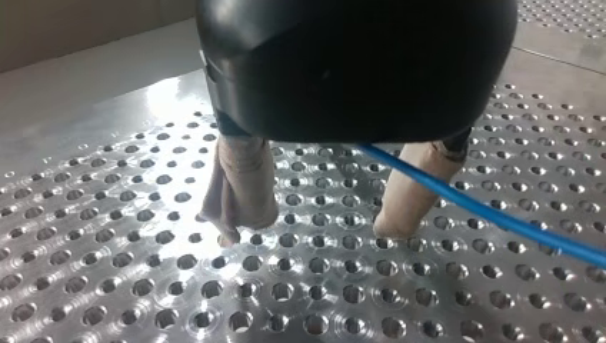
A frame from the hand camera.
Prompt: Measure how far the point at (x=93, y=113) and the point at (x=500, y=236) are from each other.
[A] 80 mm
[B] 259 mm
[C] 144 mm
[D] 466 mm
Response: B

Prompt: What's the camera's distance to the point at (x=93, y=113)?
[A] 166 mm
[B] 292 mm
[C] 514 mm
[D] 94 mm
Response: B

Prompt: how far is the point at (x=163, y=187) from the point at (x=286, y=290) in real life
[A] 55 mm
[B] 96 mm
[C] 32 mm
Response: B

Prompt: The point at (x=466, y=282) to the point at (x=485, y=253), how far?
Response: 19 mm

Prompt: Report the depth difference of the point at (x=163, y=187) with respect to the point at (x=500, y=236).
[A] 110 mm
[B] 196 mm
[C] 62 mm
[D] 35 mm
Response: D

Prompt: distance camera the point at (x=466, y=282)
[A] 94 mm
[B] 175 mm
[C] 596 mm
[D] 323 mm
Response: B

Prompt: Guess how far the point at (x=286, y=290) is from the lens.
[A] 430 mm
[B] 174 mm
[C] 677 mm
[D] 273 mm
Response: B

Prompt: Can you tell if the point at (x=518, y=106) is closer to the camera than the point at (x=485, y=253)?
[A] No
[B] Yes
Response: A

